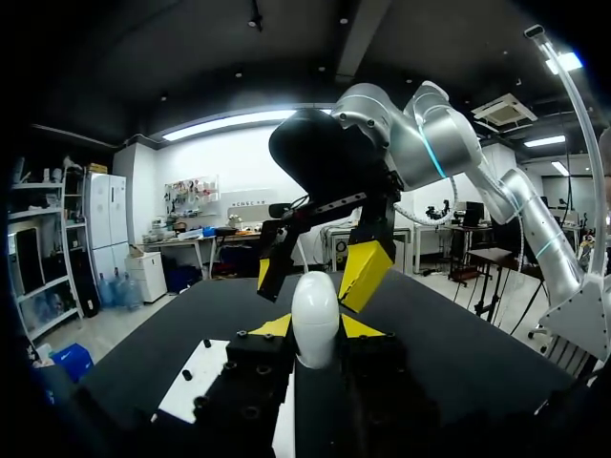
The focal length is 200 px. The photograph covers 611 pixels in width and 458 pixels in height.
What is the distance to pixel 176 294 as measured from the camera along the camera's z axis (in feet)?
7.32

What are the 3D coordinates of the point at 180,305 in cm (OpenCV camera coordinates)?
(-35.4, 16.7, 40.6)

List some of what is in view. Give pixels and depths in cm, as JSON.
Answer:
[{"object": "white earbud case", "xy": [315, 320], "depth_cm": 9.8}]

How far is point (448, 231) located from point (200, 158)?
14.950ft

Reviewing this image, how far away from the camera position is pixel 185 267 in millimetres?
2452

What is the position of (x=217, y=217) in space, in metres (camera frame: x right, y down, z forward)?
(-1.642, -0.373, 2.927)

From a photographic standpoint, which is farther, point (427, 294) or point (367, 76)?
point (367, 76)

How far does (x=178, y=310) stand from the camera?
378 mm

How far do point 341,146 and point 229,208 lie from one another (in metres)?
3.15

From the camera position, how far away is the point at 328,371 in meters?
0.22

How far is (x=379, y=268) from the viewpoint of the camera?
0.11m

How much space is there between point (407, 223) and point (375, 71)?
2451mm

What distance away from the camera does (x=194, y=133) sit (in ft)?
8.01

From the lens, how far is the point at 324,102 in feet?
8.14

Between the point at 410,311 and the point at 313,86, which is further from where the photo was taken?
the point at 313,86

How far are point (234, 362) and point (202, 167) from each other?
11.793 ft

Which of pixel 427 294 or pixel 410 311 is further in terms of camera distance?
pixel 427 294

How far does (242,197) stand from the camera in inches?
115.46
